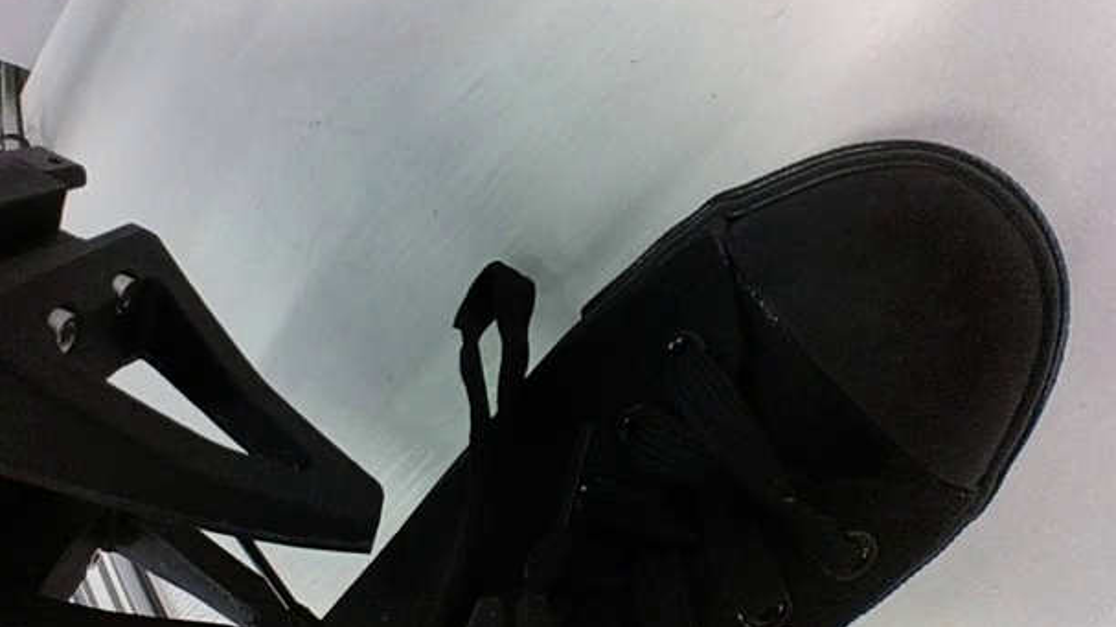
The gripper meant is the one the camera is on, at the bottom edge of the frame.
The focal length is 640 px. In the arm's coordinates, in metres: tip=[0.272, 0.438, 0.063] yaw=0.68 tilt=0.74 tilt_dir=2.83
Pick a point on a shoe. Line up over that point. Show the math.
Shoe: at (804, 390)
Spot straight below the gripper: (562, 591)
Gap right in the picture: about 0.041 m
Gap up in the picture: about 0.036 m
Picture right, in the arm's axes = (cos(yaw), sin(yaw)) = (cos(0.68), sin(0.68)) = (0.778, 0.629)
Picture up, in the arm's axes = (-sin(yaw), cos(yaw)) = (-0.629, 0.778)
Move = gap right * picture right + gap up * picture up = 0.041 * (0.778, 0.629) + 0.036 * (-0.629, 0.778) = (0.009, 0.054) m
Target = tip + move = (0.272, 0.438) + (0.009, 0.054) = (0.281, 0.492) m
Length of the move = sqrt(0.009^2 + 0.054^2) = 0.055 m
Lined up before moving (within 0.02 m)? 0.055 >= 0.02, so no
